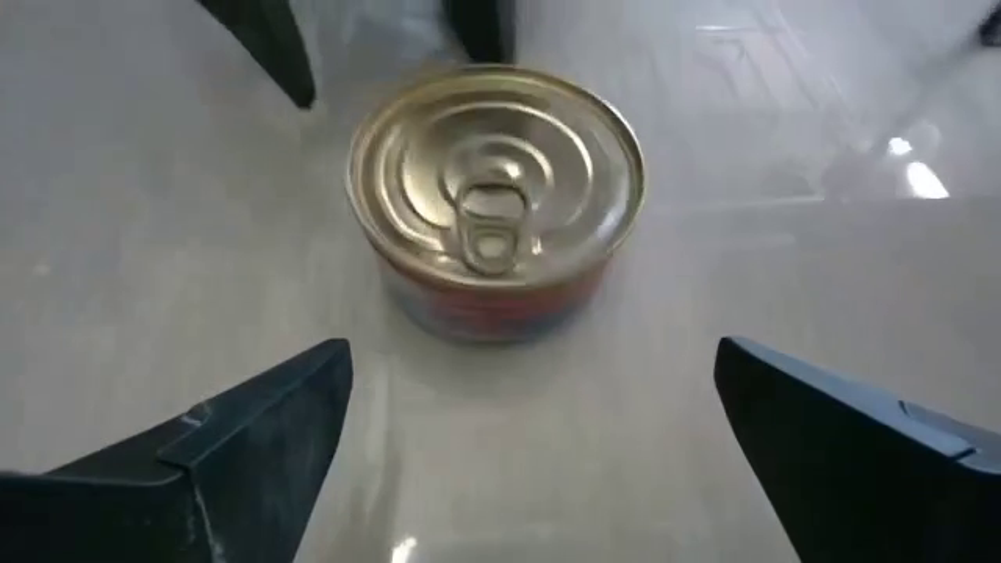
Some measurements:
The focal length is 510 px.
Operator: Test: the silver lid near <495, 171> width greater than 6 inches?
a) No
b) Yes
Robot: a
